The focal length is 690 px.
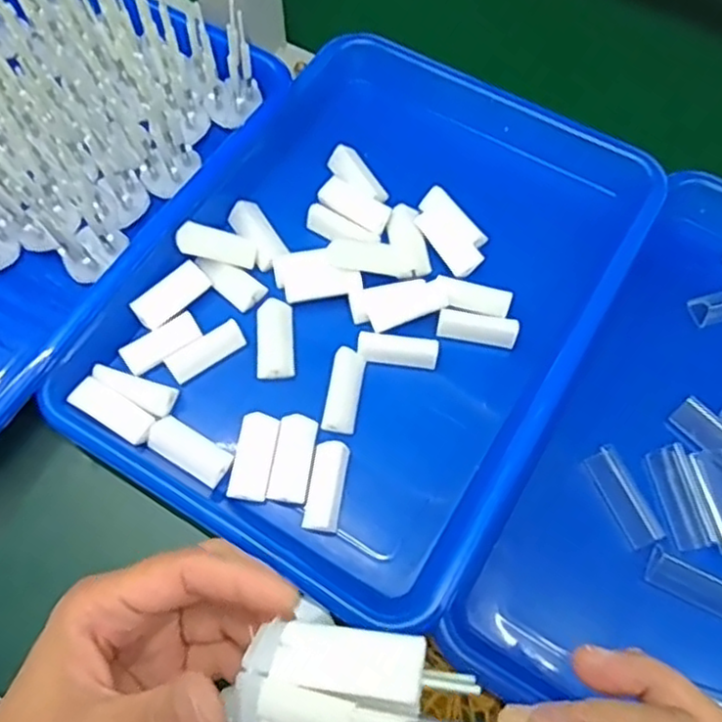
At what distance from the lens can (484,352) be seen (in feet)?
1.360

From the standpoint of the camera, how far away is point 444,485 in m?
0.378

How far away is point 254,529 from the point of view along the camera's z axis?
36.9 cm

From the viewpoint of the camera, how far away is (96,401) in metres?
0.373

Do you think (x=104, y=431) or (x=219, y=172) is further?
(x=219, y=172)

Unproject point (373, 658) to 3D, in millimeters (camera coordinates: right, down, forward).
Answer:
(4, 93, 215)

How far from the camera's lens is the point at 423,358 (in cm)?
39.5

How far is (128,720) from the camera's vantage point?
21.2 centimetres

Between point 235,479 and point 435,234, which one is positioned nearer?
point 235,479

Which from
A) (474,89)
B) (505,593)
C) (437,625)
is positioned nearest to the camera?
(437,625)

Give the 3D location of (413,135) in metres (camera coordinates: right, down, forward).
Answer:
(0.037, -0.159, 0.487)

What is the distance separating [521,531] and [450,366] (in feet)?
0.342

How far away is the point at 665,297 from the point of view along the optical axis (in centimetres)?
41.9

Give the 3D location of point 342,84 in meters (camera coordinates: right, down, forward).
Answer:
(-0.012, -0.190, 0.475)

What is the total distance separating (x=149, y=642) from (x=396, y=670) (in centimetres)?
10.4

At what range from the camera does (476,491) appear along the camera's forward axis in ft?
1.212

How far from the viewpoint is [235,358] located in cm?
40.0

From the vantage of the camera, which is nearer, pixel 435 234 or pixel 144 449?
pixel 144 449

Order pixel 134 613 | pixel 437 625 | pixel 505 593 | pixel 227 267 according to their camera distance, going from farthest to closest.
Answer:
1. pixel 227 267
2. pixel 505 593
3. pixel 437 625
4. pixel 134 613

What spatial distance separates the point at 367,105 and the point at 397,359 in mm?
198

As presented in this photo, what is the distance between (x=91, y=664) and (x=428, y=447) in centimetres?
21.3

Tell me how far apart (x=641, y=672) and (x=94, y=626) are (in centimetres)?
18.2

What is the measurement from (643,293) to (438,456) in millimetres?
162
